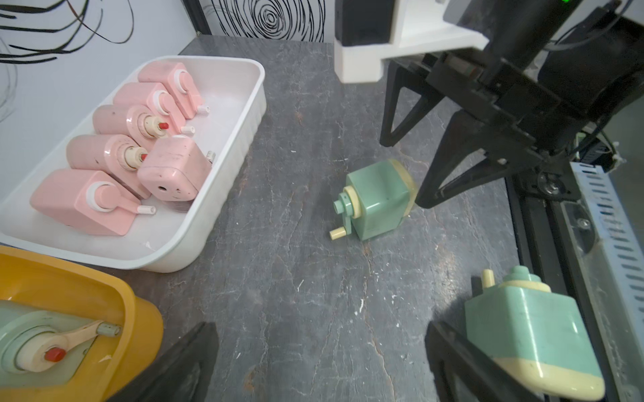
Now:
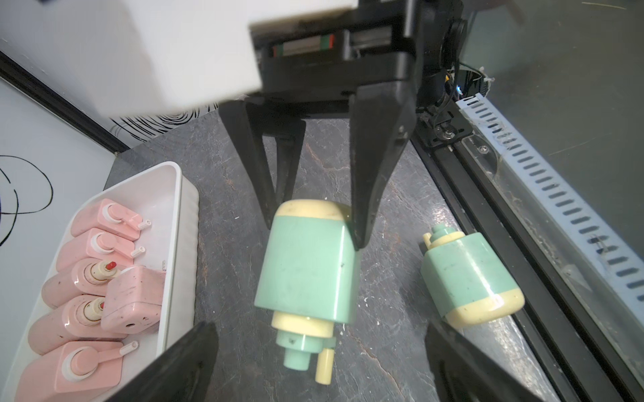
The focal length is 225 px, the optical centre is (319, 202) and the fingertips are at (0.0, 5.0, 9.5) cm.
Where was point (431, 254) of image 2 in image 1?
[509, 291]
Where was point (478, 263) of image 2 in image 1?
[564, 328]
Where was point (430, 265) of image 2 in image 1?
[499, 301]
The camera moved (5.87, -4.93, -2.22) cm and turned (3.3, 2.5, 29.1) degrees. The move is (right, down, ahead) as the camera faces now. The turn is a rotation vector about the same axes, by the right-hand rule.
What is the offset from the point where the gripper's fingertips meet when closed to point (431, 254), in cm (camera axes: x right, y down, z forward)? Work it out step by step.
Match in image 1: (509, 291)
Lens distortion: small
With the camera's turn undone = (509, 291) rotated by (-3.3, -2.5, -29.1) degrees = (517, 202)
Disparity in x = 517 − 431 = 86 px
Pixels from centre = 517 − 319 = 198 px
Depth = (focal length × move right − pixels from centre × move ahead) ÷ disparity = (225 × 5.87 − 198 × (-2.22)) ÷ 86 = (1320.75 − (-439.56)) ÷ 86 = 1760.31 ÷ 86 = 20.5 cm
Right of the camera ≈ 10.2 cm
Down from the camera ≈ 4.5 cm
From the fingertips = (right, down, depth) − fingertips = (10.2, 4.5, 20.5) − (0.0, 5.0, 9.5) = (10.2, -0.5, 11.0) cm
Between the fingers? no
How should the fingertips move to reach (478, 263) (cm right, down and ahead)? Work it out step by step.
Match in image 1: (564, 328)
Lens distortion: small
With the camera's turn undone = (564, 328) rotated by (-3.3, -2.5, -29.1) degrees = (579, 208)
Disparity in x = 579 − 478 = 101 px
Pixels from centre = 579 − 319 = 260 px
Depth = (focal length × move right − pixels from centre × move ahead) ÷ disparity = (225 × 5.87 − 260 × (-2.22)) ÷ 101 = (1320.75 − (-577.2)) ÷ 101 = 1897.95 ÷ 101 = 18.8 cm
Right of the camera ≈ 13.2 cm
Down from the camera ≈ 4.8 cm
From the fingertips = (right, down, depth) − fingertips = (13.2, 4.8, 18.8) − (0.0, 5.0, 9.5) = (13.2, -0.2, 9.3) cm
Between the fingers? no
